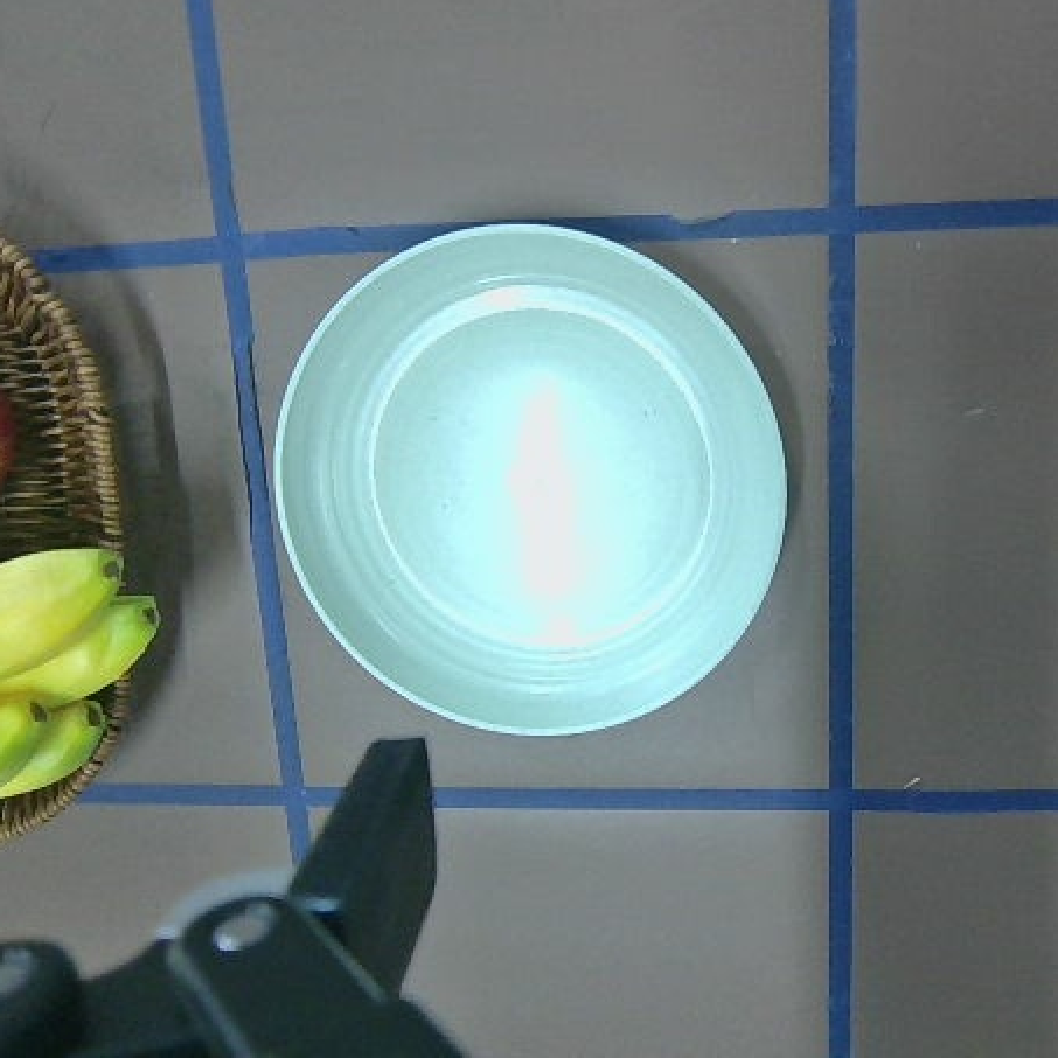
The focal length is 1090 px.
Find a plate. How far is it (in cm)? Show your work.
Pixel: (533, 477)
Opposite edges: (274, 479), (788, 479)
Apparent size = 788 - 274 = 514 px
Real size ≈ 19.7 cm
Depth = focal length * real size / apparent size = 1090 * 19.7 / 514 = 41.8 cm
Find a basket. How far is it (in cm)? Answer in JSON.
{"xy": [50, 402], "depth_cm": 43.8}
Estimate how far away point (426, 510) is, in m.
0.439
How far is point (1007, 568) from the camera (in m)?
0.431
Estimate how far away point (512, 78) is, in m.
0.406
